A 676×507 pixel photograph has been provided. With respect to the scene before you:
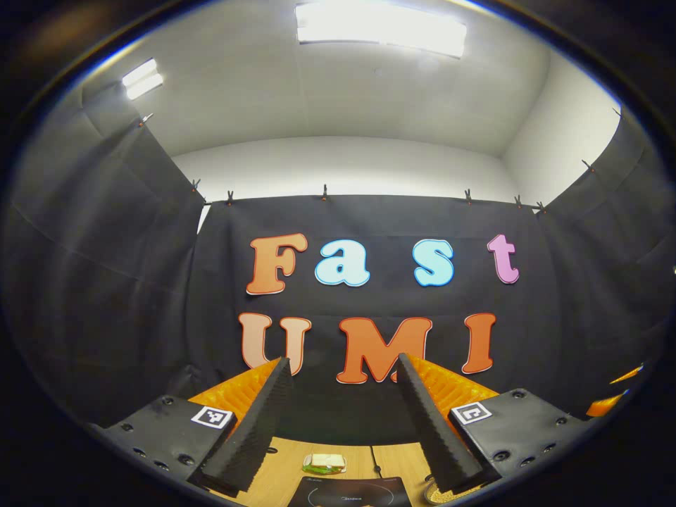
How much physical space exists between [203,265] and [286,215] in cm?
52.6

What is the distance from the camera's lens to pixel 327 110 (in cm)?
167.7

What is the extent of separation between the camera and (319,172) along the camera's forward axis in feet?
5.879

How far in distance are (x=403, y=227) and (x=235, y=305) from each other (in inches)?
34.64

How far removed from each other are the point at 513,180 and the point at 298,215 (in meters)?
2.178

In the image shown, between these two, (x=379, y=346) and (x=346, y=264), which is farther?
(x=346, y=264)

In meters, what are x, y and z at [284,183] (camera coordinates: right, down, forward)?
(-0.445, -0.661, 1.751)

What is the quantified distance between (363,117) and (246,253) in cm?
175.0

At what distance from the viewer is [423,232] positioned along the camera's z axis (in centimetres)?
99.8

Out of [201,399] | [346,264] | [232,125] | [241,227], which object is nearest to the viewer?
[201,399]

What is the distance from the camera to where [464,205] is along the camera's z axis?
1048 mm

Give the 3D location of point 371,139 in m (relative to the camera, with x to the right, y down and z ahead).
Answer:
(0.338, -1.298, 1.985)

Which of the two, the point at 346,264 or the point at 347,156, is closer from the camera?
the point at 346,264

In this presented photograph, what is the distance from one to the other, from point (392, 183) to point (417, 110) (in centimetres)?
88.7

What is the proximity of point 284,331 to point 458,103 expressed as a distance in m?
2.329

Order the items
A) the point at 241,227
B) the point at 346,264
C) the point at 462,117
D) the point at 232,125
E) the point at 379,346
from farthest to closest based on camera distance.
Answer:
the point at 232,125 > the point at 462,117 > the point at 241,227 > the point at 346,264 > the point at 379,346

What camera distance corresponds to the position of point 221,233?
1.096 meters

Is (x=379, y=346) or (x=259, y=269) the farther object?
(x=259, y=269)

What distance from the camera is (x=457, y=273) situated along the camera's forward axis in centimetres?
88.8

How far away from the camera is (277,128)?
189.8 cm

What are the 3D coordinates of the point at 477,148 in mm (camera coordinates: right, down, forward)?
(1517, -1306, 1857)

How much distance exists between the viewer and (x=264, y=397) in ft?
0.288

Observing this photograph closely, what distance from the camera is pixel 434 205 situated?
3.483ft
